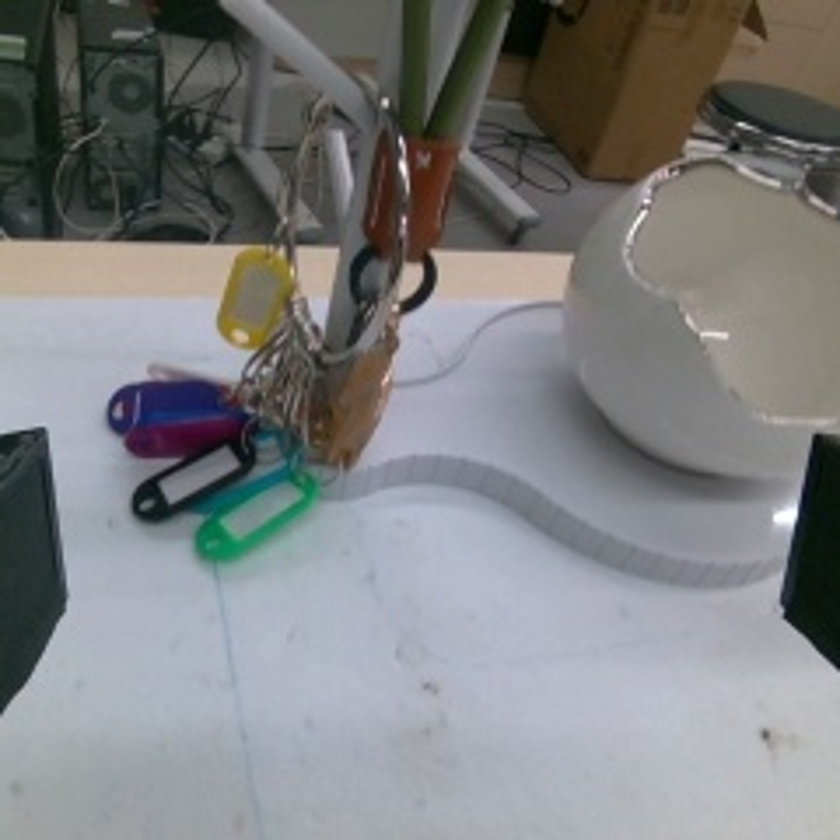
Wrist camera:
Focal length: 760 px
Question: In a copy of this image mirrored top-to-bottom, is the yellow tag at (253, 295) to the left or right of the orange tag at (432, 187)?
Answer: left

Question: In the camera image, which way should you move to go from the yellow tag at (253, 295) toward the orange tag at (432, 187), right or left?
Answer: right

